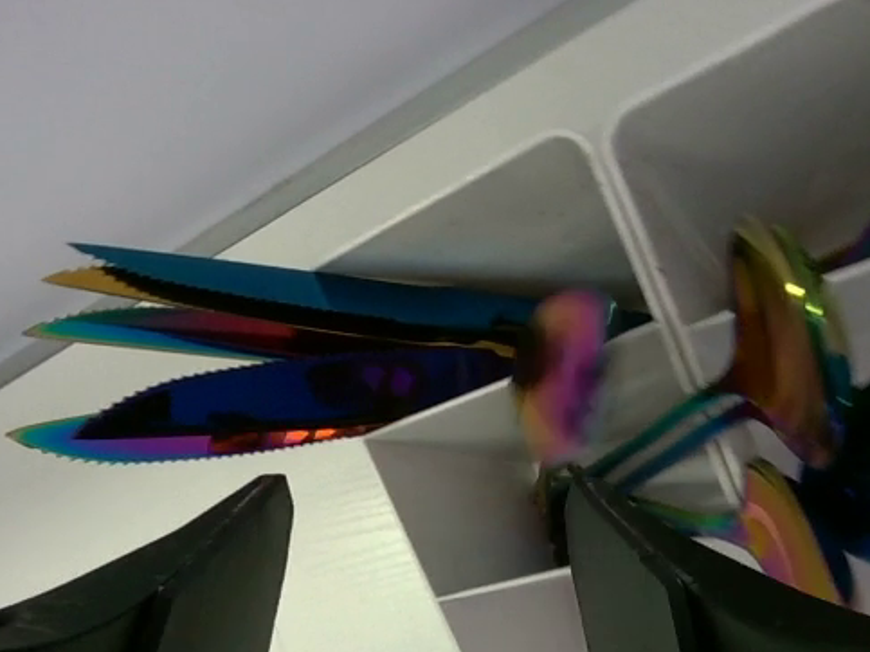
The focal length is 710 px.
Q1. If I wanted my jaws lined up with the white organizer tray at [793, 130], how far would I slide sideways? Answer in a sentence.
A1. The lateral shift required before the jaws line up with the white organizer tray at [793, 130] is 8.8 cm right.

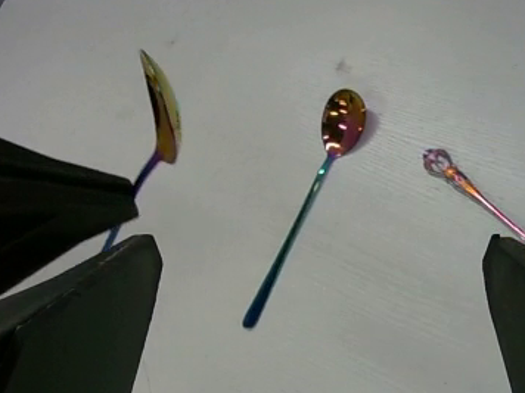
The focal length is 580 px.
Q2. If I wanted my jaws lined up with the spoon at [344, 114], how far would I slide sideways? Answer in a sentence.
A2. The lateral shift required before the jaws line up with the spoon at [344, 114] is 1.9 cm right.

